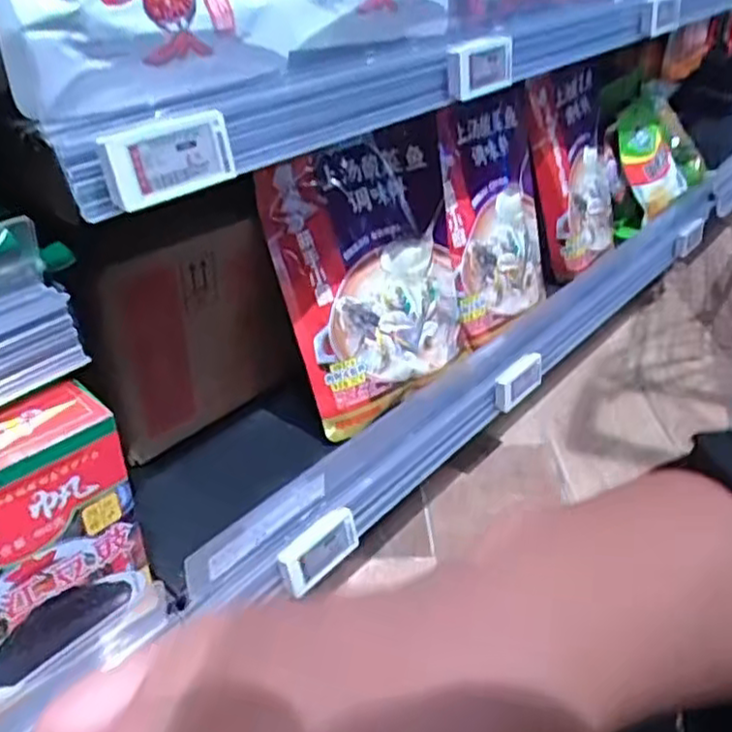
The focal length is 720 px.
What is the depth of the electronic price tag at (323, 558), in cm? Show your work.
Edge pixels: (283, 581), (353, 518)
Physical span ~ 7.1 cm
Apparent span = sqrt((353 - 283)**2 + (581 - 518)**2) = 94 px
Distance from the camera = focal length * physical span / apparent span = 720 * 7.1 / 94 = 54.4 cm
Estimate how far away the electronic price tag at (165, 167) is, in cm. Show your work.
Edge pixels: (105, 177), (230, 141)
Physical span ~ 6.6 cm
Apparent span = sqrt((230 - 105)**2 + (177 - 141)**2) = 130 px
Distance from the camera = focal length * physical span / apparent span = 720 * 6.6 / 130 = 36.6 cm
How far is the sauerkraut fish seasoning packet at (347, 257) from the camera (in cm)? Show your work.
Edge pixels: (292, 159), (372, 423)
Physical span ~ 23.7 cm
Apparent span = sqrt((372 - 292)**2 + (423 - 159)**2) = 276 px
Distance from the camera = focal length * physical span / apparent span = 720 * 23.7 / 276 = 61.8 cm
